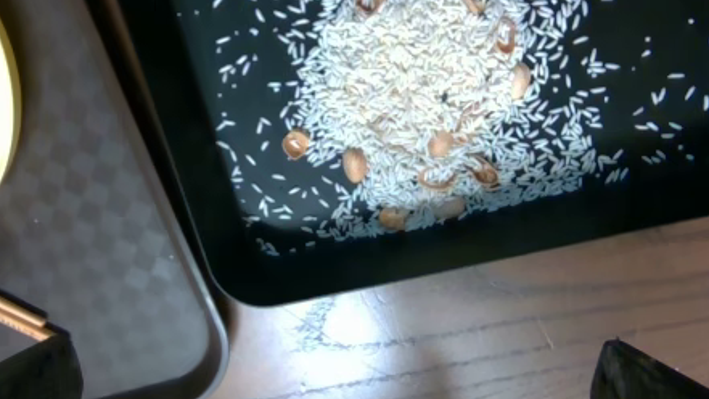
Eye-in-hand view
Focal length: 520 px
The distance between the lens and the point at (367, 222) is 277 mm.
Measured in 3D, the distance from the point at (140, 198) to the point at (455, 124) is 170 mm.
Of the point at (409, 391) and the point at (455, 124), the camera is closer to the point at (455, 124).
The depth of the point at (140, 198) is 276 mm.
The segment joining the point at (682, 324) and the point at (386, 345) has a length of 164 mm.
